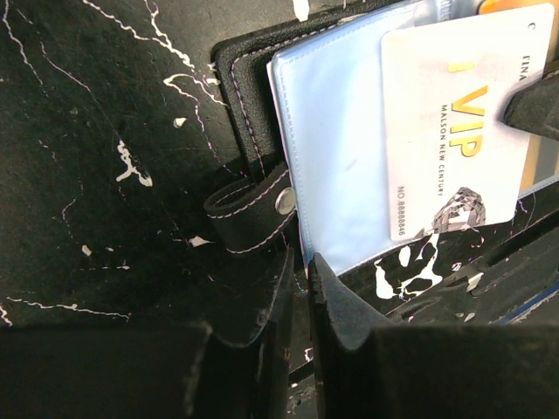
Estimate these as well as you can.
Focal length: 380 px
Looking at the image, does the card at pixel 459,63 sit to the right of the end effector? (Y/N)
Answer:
Y.
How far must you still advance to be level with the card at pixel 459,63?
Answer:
0.035 m.
